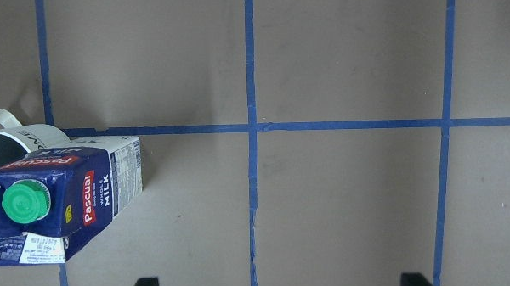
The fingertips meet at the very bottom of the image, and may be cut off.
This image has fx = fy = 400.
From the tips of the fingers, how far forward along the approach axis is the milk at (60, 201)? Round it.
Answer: About 13 centimeters.
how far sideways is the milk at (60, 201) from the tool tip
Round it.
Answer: Just about 15 centimeters to the left.
